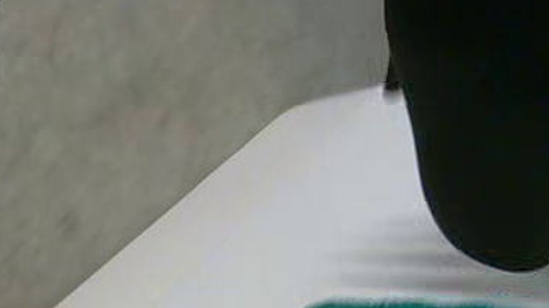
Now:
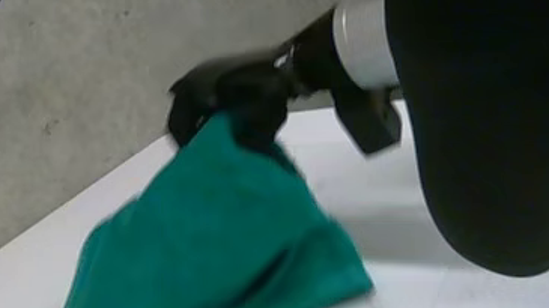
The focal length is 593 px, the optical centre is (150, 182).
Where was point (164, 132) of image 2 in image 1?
[283, 110]
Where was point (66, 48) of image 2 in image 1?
[173, 37]
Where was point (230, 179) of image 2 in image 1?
moved
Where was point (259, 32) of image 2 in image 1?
out of view
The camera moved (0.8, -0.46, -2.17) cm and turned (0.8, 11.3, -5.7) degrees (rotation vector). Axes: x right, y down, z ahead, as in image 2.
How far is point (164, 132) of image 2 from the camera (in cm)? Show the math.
In image 1: (283, 110)
Lens distortion: small
Without the rotation = (283, 110) rotated by (-0.8, -11.3, 5.7) degrees = (170, 128)
Shift in x = 170 - 164 = 6 px, too small to triangulate
Depth by eye: about 101.1 cm
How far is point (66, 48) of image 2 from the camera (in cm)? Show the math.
In image 1: (173, 37)
Lens distortion: small
Without the rotation = (173, 37) rotated by (-0.8, -11.3, 5.7) degrees = (70, 42)
Shift in y = 42 - 48 = -6 px, too small to triangulate
Depth by eye: about 86.1 cm
